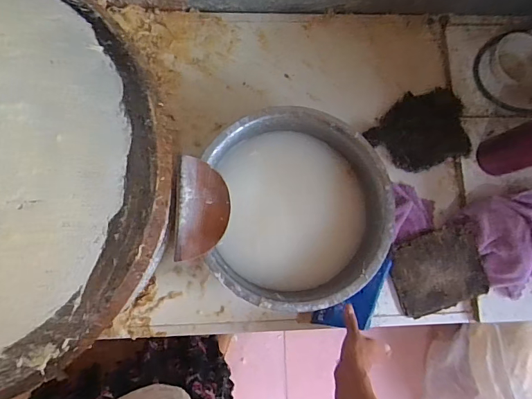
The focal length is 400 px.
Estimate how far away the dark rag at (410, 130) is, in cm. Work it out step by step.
Edge pixels: (363, 137), (463, 104)
Physical size ≈ 20.6 cm
Size in pixels = √((463 − 363)² + (137 − 104)²) = 105 px
Distance from the camera = focal length × physical size / size in pixels = 400 × 20.6 / 105 = 78.5 cm
